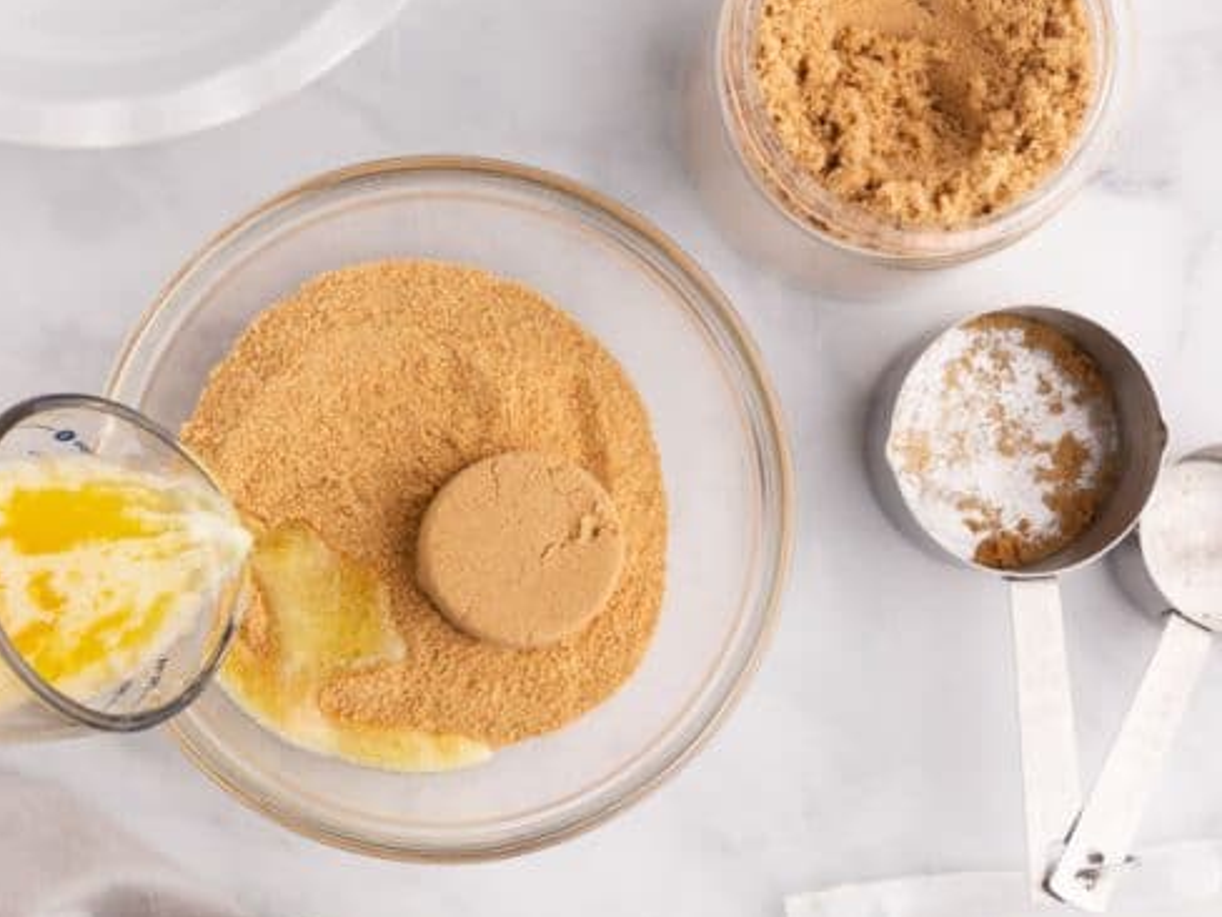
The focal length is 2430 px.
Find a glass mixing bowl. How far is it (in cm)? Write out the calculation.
Location: (689, 439)
Opposite edges: (444, 159), (584, 825)
Span in the image = sqrt((584 - 444)^2 + (825 - 159)^2) = 681 px
True span: about 20.3 cm
Distance from the camera = focal length * true span / span in the image = 2430 * 20.3 / 681 = 72.4 cm
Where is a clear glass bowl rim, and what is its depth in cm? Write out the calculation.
Location: (767, 467)
Opposite edges: (436, 156), (592, 828)
Span in the image = sqrt((592 - 436)^2 + (828 - 156)^2) = 690 px
True span: about 20.4 cm
Distance from the camera = focal length * true span / span in the image = 2430 * 20.4 / 690 = 71.8 cm
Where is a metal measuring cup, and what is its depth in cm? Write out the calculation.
Location: (1042, 577)
Opposite edges: (1042, 306), (1042, 898)
Span in the image = 898 - 306 = 592 px
True span: about 17.6 cm
Distance from the camera = focal length * true span / span in the image = 2430 * 17.6 / 592 = 72.2 cm
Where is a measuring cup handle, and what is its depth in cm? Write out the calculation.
Location: (1045, 725)
Opposite edges: (1037, 580), (1050, 900)
Span in the image = sqrt((1050 - 1037)^2 + (900 - 580)^2) = 320 px
True span: about 9.6 cm
Distance from the camera = focal length * true span / span in the image = 2430 * 9.6 / 320 = 72.9 cm
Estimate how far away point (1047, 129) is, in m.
0.672
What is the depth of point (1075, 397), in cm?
72.5
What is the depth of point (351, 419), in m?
0.696
